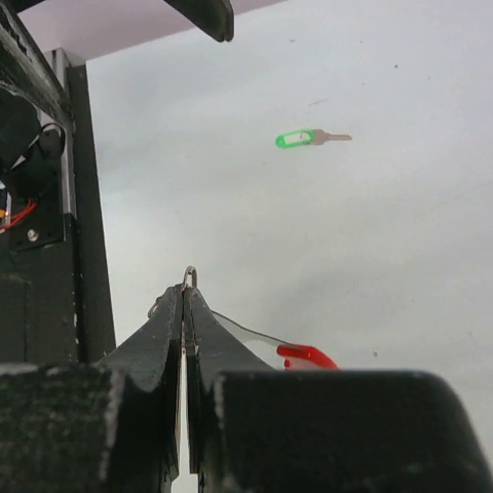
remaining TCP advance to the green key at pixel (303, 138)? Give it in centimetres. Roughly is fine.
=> Estimated 36 centimetres.
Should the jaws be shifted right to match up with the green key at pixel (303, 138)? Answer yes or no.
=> Yes.
